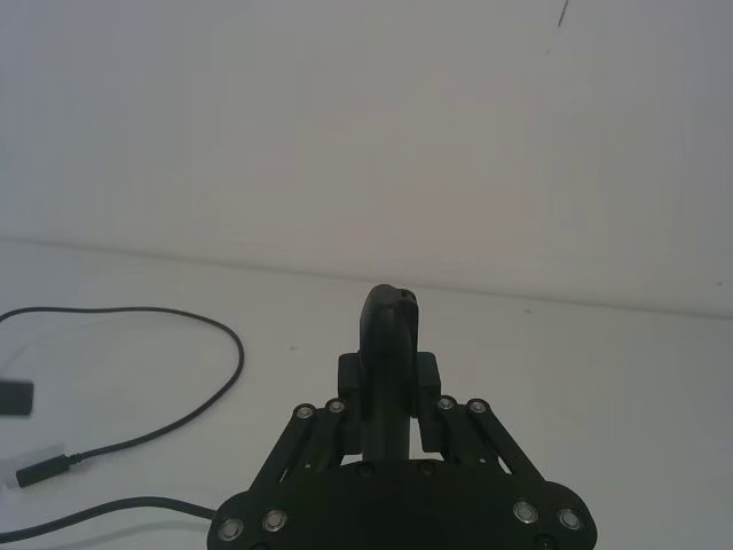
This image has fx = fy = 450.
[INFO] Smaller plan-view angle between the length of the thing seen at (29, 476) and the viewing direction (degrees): 52 degrees
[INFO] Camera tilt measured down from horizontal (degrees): 25 degrees
